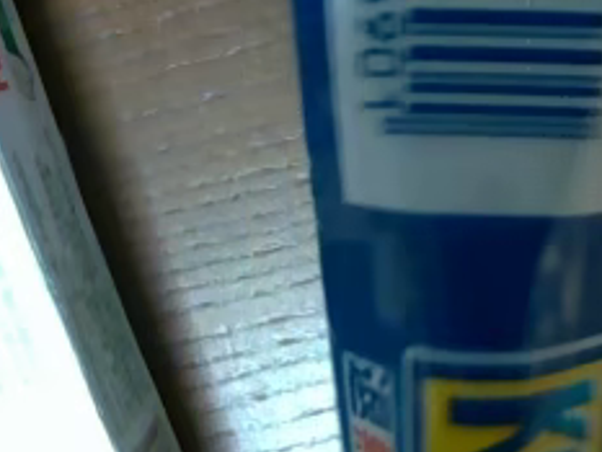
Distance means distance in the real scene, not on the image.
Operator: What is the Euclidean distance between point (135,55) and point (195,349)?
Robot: The distance is about 5.6cm.
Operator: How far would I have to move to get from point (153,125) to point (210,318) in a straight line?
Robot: About 3.8cm, straight-line.
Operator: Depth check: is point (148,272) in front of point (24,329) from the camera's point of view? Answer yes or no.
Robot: no
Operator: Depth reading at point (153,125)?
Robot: 15.6cm, roughly.
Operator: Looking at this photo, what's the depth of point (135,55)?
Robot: Roughly 15.3cm from the viewpoint.
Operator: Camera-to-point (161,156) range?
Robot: Maybe 15.8cm.
